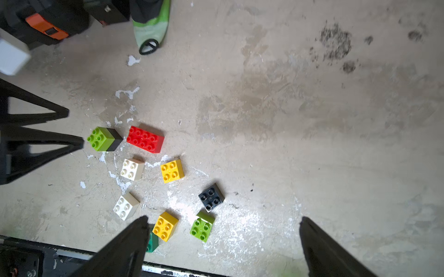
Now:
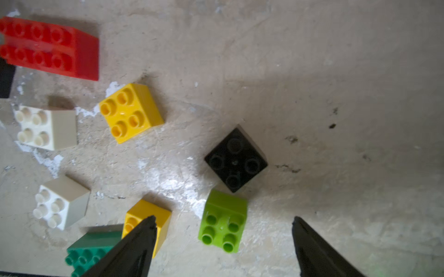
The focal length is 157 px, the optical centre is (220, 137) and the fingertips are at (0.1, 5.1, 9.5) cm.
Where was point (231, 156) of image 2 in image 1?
[209, 196]
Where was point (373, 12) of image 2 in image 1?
[265, 152]
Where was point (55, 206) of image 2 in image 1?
[126, 207]
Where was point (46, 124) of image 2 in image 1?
[134, 169]
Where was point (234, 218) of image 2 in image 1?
[206, 224]
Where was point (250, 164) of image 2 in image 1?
[216, 201]
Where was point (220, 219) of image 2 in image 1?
[201, 223]
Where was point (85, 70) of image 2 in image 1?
[157, 149]
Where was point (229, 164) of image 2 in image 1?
[207, 199]
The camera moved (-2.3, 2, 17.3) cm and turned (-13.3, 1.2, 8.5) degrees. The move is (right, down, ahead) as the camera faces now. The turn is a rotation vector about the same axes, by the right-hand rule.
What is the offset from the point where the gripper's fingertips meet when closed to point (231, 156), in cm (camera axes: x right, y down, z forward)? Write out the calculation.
In image 1: (209, 196)
Lens distortion: small, but non-square pixels can throw off triangulation
Depth ≈ 10.7 cm
Right of the camera = (x - centre x) · depth / focal length = (231 - 220) · 10.7 / 157 = 0.7 cm
Down from the camera = (y - centre y) · depth / focal length = (156 - 137) · 10.7 / 157 = 1.3 cm
Offset = (right, down, depth) - fingertips = (0.7, 1.3, 10.7) - (0.1, 5.1, 9.5) = (0.6, -3.8, 1.2) cm
Between the fingers? no
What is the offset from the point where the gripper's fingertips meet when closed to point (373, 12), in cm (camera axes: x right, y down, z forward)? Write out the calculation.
In image 1: (265, 152)
Lens distortion: small
With the camera's turn undone = (265, 152) rotated by (13.3, -1.2, -8.5) degrees = (261, 109)
Disparity in x = 261 - 373 = -112 px
Pixels from centre = 261 - 220 = 41 px
Depth = (focal length · move right - pixels from centre · move ahead) / disparity = (157 · (-2.3) - 41 · 17.3) / (-112) = (-361.1 - 709.3) / (-112) = -1070.4 / (-112) = 9.6 cm
Right of the camera ≈ 9.4 cm
Down from the camera ≈ -7.2 cm
Offset = (right, down, depth) - fingertips = (9.4, -7.2, 9.6) - (0.1, 5.1, 9.5) = (9.3, -12.3, 0.1) cm
Between the fingers? no
